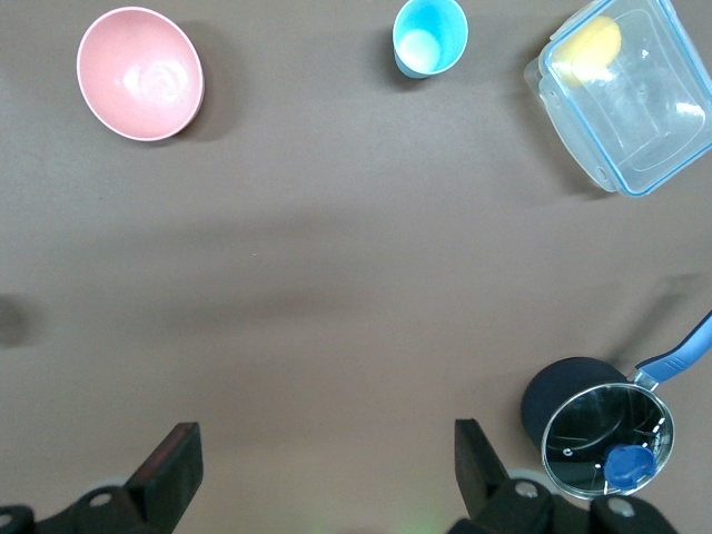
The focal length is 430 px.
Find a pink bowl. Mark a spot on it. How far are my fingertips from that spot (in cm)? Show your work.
Where the fingertips would meet: pixel (330, 425), depth ≈ 16.4 cm
Pink bowl: pixel (140, 75), depth ≈ 50.0 cm
Ahead = object depth - fingertip depth = 50.0 - 16.4 = 33.6 cm
Right of the fingertips ≈ -24.5 cm
Down from the fingertips ≈ -28.7 cm
Distance = √(ahead² + right² + down²) = √(33.6² + (-24.5)² + (-28.7)²) = 50.5 cm
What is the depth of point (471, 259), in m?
0.571
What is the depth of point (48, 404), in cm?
61.2
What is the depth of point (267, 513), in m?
0.662
